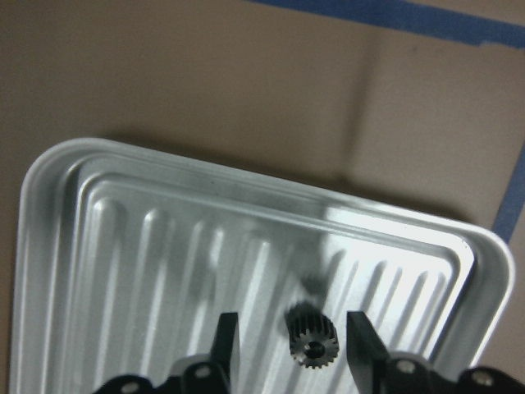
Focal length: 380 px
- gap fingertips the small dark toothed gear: 11 mm
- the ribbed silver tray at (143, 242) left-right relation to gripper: left
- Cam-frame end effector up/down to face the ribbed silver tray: up
